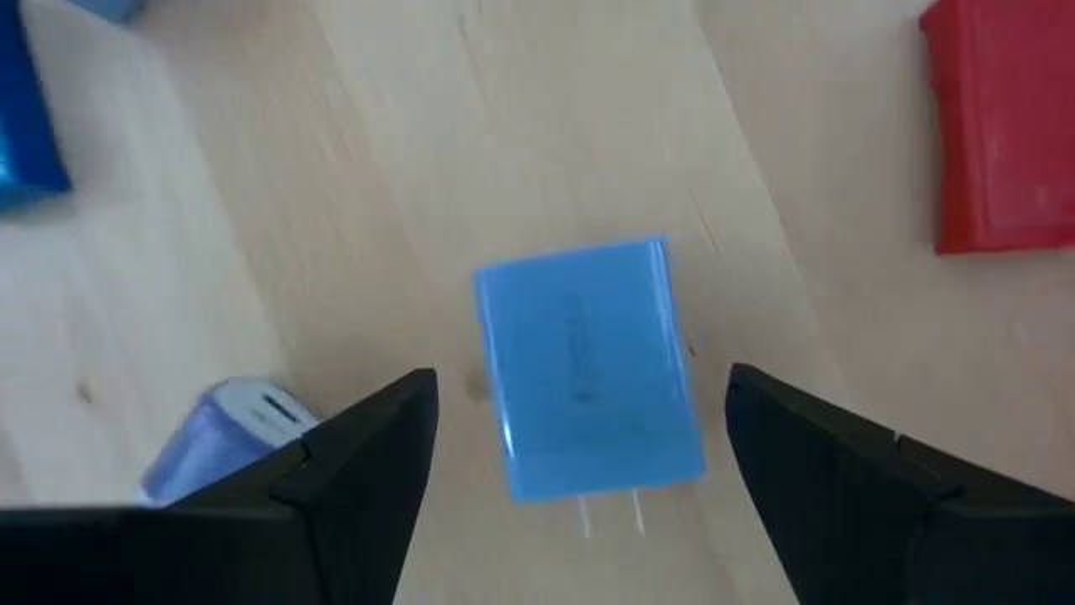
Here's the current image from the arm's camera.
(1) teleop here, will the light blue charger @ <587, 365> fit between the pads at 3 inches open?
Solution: yep
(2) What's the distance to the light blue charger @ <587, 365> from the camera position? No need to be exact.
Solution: ~4 inches
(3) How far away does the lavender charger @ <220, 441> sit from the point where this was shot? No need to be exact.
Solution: ~5 inches
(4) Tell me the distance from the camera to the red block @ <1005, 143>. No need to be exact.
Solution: ~5 inches
